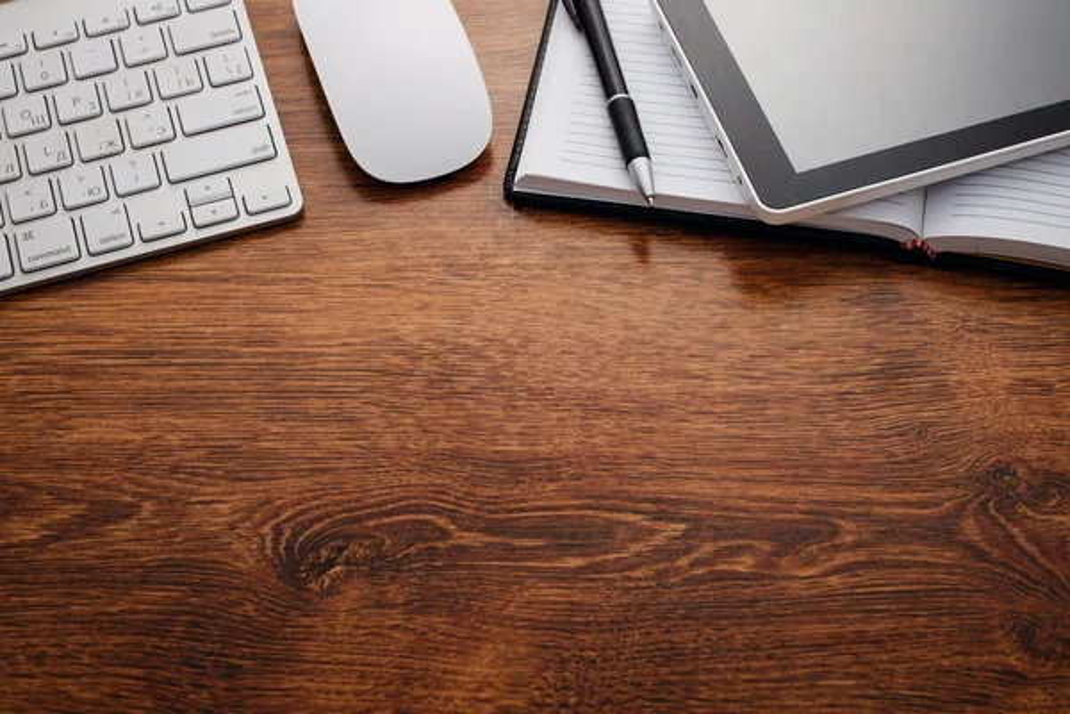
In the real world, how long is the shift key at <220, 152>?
approx. 40 mm
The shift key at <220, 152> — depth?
approx. 516 mm
